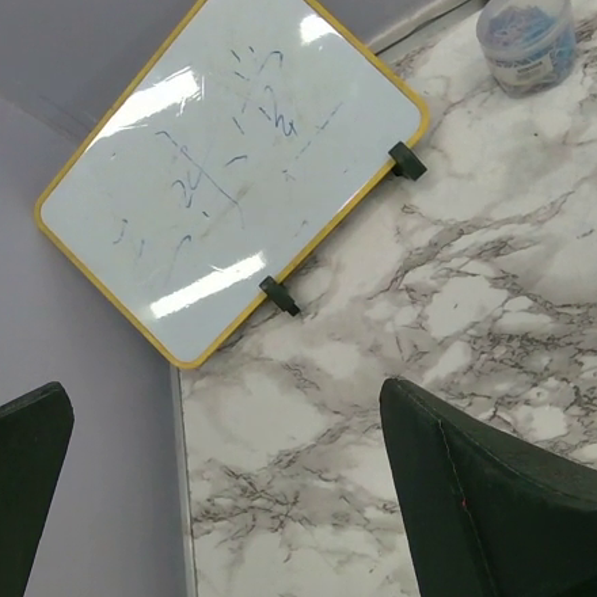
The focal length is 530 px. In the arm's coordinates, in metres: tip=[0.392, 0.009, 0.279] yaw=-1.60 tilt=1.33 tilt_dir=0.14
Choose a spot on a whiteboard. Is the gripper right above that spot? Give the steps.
Whiteboard: at (255, 128)
Going straight down, the gripper lands at: (458, 483)
Error right in the image ≈ -0.096 m
Error up in the image ≈ 0.281 m
Image right, in the arm's axes = (cos(yaw), sin(yaw)) = (cos(-1.60), sin(-1.60)) = (-0.029, -1.000)
Image up, in the arm's axes = (-sin(yaw), cos(yaw)) = (1.000, -0.029)
Move = error right * image right + error up * image up = -0.096 * (-0.029, -1.000) + 0.281 * (1.000, -0.029) = (0.284, 0.088) m
Target = tip + move = (0.392, 0.009) + (0.284, 0.088) = (0.676, 0.097) m
Distance to move = sqrt(0.284^2 + 0.088^2) = 0.297 m
Lined up (within 0.02 m)? 0.297 >= 0.02, so no
